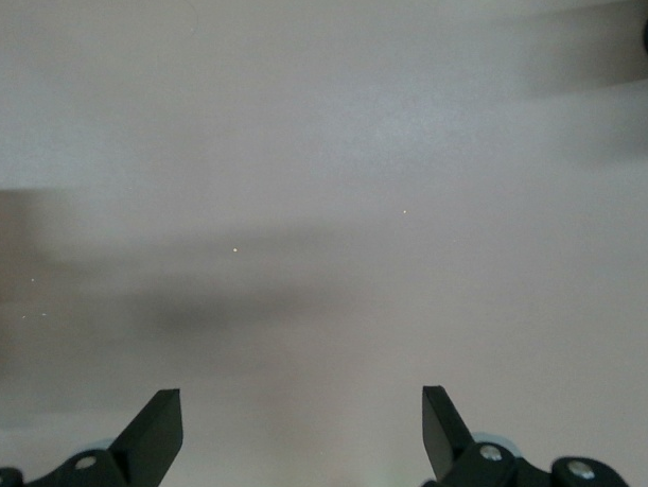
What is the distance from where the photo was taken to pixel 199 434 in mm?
645

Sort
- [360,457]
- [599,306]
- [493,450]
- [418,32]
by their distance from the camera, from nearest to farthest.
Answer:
[493,450] < [418,32] < [599,306] < [360,457]

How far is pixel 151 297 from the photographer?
0.610 meters

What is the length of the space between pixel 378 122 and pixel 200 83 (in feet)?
0.802

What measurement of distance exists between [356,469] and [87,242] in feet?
1.760

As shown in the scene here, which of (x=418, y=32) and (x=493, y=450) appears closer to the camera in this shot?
(x=493, y=450)

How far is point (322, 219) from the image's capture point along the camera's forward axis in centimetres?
57.6

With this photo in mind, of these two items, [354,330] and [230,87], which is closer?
[230,87]

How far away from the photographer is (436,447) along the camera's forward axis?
136mm

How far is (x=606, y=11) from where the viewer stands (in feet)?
1.667

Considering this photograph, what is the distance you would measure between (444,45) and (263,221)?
335mm

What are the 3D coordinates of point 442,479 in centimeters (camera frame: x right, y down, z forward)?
(2.6, 5.1, 8.7)

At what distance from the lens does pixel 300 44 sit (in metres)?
0.539

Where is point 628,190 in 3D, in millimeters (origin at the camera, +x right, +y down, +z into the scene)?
(412, -72, 545)

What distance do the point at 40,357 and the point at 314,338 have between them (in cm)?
42.9

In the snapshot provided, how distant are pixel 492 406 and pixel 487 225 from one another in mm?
276

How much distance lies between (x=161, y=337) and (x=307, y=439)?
10.77 inches

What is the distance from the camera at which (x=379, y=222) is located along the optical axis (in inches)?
22.52

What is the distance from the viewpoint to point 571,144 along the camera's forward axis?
54.0 centimetres

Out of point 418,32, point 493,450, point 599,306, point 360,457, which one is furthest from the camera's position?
point 360,457

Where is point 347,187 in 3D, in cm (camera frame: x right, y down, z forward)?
(3.2, -7.7, 56.6)

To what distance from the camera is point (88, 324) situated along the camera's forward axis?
24.54 inches
